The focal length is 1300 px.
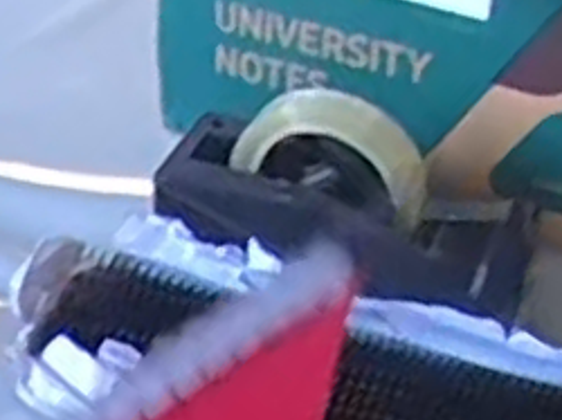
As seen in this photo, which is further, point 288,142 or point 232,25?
point 232,25

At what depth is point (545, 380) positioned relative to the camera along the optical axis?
0.655 meters

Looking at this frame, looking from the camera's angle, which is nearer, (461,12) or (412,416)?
(412,416)

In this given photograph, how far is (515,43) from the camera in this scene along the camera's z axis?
722mm

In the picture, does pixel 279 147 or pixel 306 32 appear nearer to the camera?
pixel 279 147

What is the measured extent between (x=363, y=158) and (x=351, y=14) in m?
0.128

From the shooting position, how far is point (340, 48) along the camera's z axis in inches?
30.01

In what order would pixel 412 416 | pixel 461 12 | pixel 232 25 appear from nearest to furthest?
pixel 412 416, pixel 461 12, pixel 232 25

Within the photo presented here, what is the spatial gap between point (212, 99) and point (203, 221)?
0.553 feet

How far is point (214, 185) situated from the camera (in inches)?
26.38

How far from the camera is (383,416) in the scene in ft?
2.042

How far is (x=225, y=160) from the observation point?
0.683m

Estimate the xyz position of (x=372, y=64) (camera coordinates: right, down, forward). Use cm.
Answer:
(5.3, -8.6, 75.9)

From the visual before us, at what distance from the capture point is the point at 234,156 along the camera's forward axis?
2.233ft

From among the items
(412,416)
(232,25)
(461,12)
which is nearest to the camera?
(412,416)

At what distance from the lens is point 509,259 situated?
66.0 cm

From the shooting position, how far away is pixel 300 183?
679 millimetres

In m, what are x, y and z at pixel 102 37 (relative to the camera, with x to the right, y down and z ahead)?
(-0.140, -0.136, 1.031)

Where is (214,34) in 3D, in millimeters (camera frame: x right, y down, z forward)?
(-40, -107, 796)

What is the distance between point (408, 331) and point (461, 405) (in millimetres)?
59

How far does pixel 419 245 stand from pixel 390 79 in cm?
13.1

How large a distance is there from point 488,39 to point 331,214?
14.4 centimetres

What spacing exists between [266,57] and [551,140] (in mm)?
180
